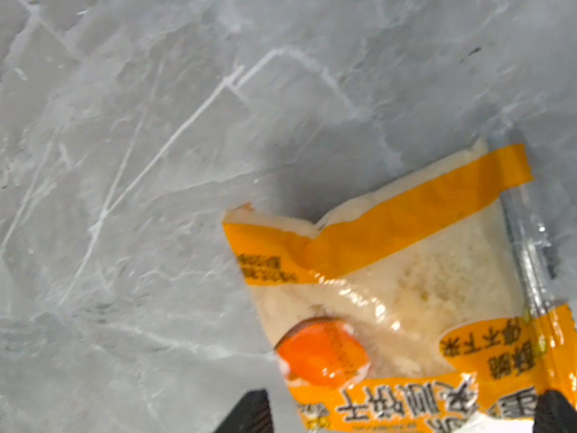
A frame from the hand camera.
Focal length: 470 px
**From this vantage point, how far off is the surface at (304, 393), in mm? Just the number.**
155

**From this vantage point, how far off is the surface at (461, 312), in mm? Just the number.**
117

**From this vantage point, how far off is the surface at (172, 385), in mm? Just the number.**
214

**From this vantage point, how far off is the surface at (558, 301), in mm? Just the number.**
121

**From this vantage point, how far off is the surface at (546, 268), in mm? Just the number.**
118

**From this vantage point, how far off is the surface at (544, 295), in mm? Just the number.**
120

